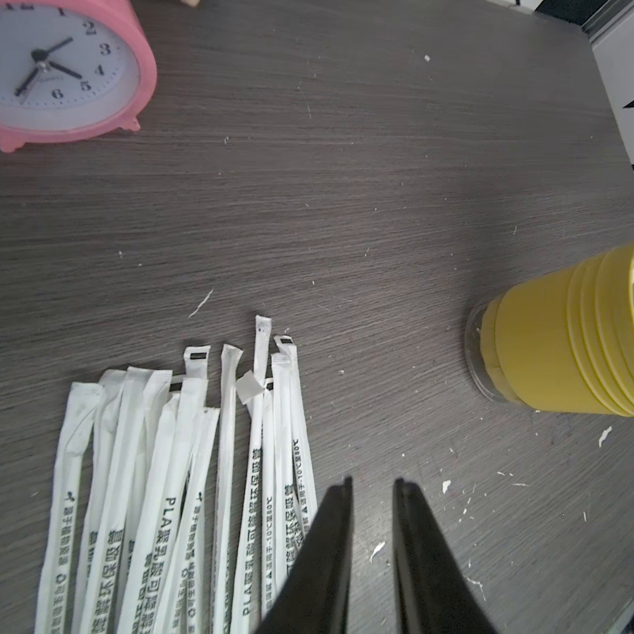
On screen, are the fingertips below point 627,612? No.
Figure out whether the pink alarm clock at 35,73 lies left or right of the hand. Hmm, left.
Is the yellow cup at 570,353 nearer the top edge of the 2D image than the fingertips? Yes.
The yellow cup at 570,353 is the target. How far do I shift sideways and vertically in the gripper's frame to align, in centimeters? To center the yellow cup at 570,353 on the tool axis, the gripper moves 14.0 centimeters to the right and 5.1 centimeters down.
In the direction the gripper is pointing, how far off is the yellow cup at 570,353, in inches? 5.6 inches forward.
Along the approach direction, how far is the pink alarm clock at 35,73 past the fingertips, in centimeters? 15.2 centimeters ahead.
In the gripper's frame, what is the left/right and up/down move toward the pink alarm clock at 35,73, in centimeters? Go 17.3 centimeters to the left and 10.5 centimeters up.
